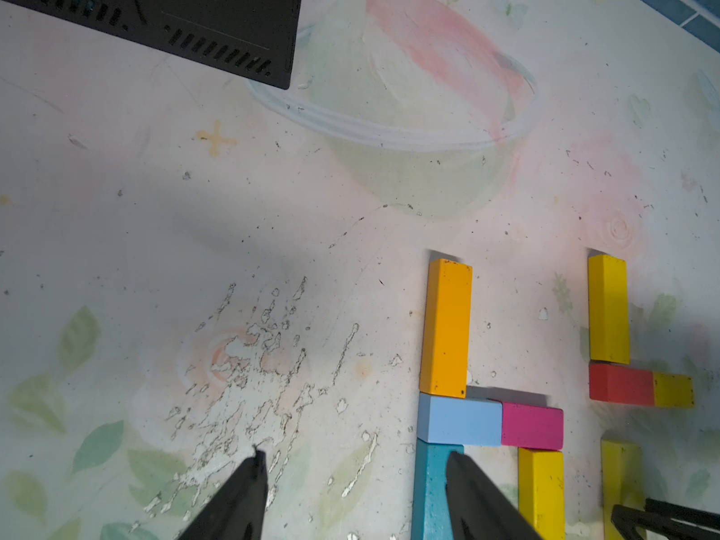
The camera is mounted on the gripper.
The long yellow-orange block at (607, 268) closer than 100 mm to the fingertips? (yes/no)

No

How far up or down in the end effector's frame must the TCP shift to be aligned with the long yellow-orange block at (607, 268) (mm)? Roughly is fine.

25 down

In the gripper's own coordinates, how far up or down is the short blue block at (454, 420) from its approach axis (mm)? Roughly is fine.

83 down

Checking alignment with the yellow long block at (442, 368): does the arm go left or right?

right

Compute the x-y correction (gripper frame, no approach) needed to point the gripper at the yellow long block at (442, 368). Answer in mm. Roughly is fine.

57 right, 55 down

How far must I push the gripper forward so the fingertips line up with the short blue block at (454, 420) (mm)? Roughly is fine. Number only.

81

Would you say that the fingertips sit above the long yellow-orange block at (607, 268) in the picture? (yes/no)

No

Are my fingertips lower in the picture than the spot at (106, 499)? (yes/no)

No

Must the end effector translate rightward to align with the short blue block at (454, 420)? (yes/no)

Yes

